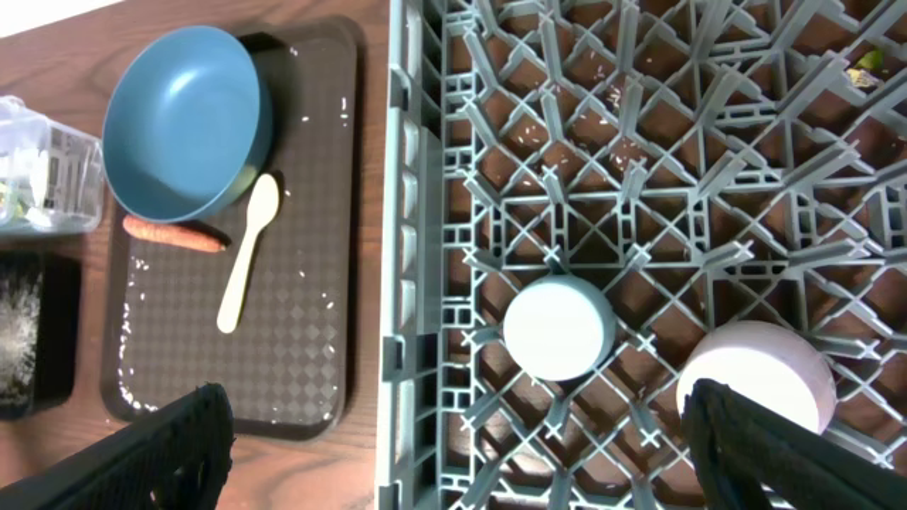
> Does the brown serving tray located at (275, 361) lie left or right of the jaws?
left
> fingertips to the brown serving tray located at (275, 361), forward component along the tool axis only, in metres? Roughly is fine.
approximately 0.28 m
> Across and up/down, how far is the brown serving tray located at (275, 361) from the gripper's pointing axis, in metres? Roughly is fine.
left by 0.17 m / down by 0.21 m
